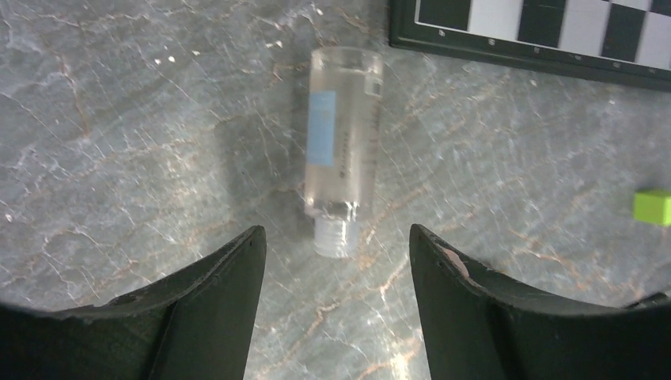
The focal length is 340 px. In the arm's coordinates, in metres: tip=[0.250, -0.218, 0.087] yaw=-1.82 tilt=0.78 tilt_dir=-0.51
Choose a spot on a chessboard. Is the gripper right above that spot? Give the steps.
Chessboard: pixel (600, 39)
Where the gripper would land: (315, 212)
Error right in the image ≈ 0.203 m
Error up in the image ≈ 0.110 m
Image right, in the arm's axes = (cos(yaw), sin(yaw)) = (cos(-1.82), sin(-1.82)) = (-0.247, -0.969)
Image up, in the arm's axes = (-sin(yaw), cos(yaw)) = (0.969, -0.247)
Move = error right × image right + error up × image up = 0.203 × (-0.247, -0.969) + 0.110 × (0.969, -0.247) = (0.056, -0.224) m
Goal = tip + move = (0.250, -0.218) + (0.056, -0.224) = (0.306, -0.442) m
Length of the move = √(0.056² + (-0.224)²) = 0.231 m
Lined up (within 0.02 m)? 0.231 ≥ 0.02, so no
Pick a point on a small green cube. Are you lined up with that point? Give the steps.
Small green cube: pixel (650, 199)
Where the gripper would land: (315, 212)
Error right in the image ≈ 0.290 m
Error up in the image ≈ -0.010 m (as if seen from straight overhead; perspective puts the point's pixel above the landing spot)
Image right, in the arm's axes = (cos(yaw), sin(yaw)) = (cos(-1.82), sin(-1.82)) = (-0.247, -0.969)
Image up, in the arm's axes = (-sin(yaw), cos(yaw)) = (0.969, -0.247)
Move = error right × image right + error up × image up = 0.290 × (-0.247, -0.969) + (-0.010) × (0.969, -0.247) = (-0.081, -0.279) m
Goal = tip + move = (0.250, -0.218) + (-0.081, -0.279) = (0.169, -0.497) m
Length of the move = √((-0.081)² + (-0.279)²) = 0.291 m
Lined up (within 0.02 m)? 0.291 ≥ 0.02, so no
